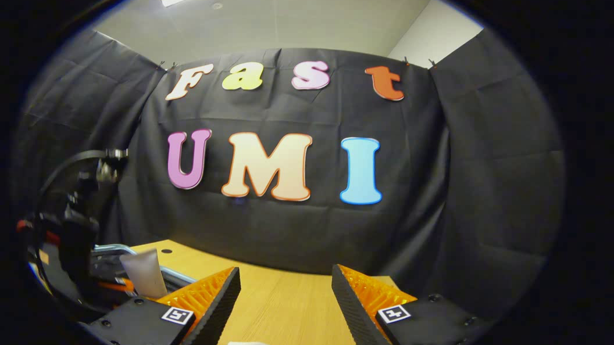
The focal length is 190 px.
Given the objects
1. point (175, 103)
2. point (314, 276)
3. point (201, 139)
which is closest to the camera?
point (314, 276)

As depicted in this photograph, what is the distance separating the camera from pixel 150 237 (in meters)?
0.72

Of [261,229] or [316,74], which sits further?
[316,74]

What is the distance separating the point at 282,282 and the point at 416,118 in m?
1.03

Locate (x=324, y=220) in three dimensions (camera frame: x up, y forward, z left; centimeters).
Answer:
(-21.6, 70.4, -7.1)

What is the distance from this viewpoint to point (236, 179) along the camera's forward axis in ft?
2.40

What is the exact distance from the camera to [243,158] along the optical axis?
75.0cm

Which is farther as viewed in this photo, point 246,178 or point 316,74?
point 316,74

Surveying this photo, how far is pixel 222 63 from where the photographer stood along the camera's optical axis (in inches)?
34.33

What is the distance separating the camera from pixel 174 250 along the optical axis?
0.66m

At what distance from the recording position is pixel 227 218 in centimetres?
71.9

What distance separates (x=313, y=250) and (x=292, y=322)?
1.218ft

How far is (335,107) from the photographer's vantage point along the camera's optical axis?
2.652 feet

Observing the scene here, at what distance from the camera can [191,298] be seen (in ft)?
0.23

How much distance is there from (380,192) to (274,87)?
74.5cm

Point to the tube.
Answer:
(143, 271)

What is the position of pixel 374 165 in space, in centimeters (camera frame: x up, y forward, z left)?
(3.8, 74.0, -28.6)

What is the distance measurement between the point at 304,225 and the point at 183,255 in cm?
60.4
